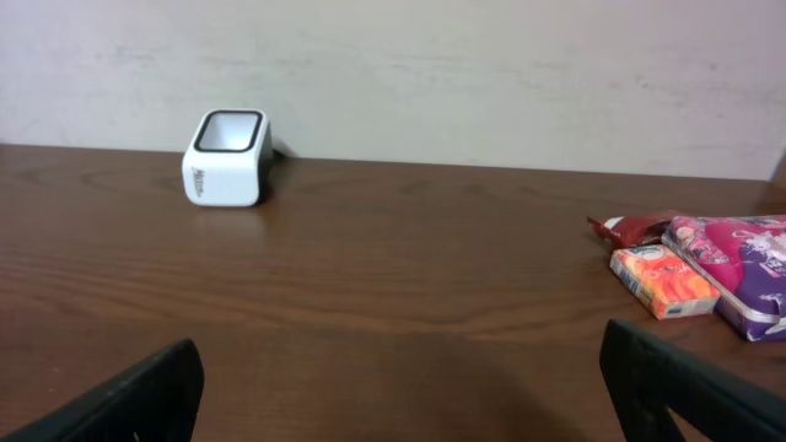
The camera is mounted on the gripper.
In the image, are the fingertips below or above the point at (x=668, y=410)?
In the image, the fingertips are above the point at (x=668, y=410).
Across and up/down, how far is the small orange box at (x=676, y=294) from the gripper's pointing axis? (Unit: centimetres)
It's 24.4 centimetres right and 12.7 centimetres down in the gripper's frame.
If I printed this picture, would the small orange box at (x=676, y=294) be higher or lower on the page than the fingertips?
The small orange box at (x=676, y=294) is higher in the picture.
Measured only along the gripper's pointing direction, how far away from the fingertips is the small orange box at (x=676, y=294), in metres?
Looks like 0.211 metres.
